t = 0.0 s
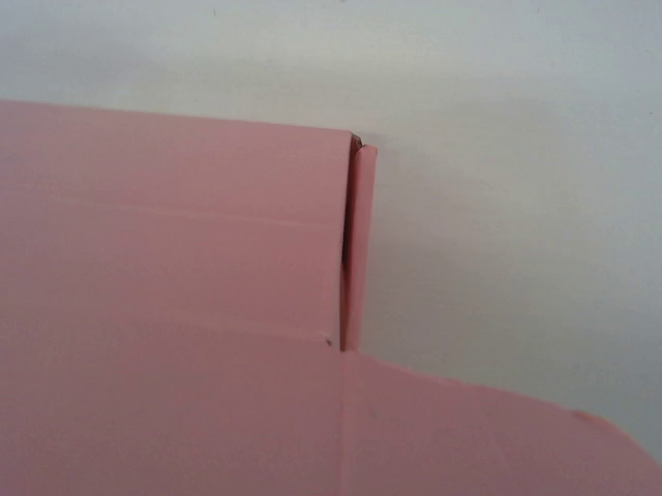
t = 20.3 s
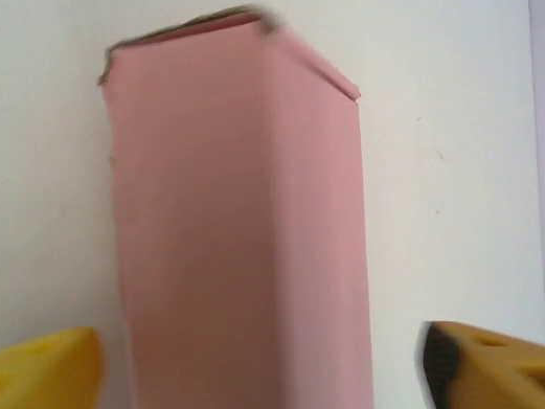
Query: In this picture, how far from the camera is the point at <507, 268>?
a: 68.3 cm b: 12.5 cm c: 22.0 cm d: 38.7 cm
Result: d
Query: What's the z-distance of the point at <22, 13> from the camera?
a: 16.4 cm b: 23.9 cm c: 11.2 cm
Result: c
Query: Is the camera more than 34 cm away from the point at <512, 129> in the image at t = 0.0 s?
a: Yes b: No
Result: b
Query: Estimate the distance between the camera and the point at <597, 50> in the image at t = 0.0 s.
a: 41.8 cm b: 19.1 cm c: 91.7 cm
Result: b
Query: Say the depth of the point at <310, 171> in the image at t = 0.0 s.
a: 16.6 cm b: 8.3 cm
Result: a
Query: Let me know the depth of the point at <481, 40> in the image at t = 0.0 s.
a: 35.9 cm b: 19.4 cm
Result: b
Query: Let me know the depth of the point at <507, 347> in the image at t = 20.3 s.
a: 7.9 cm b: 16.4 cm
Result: a
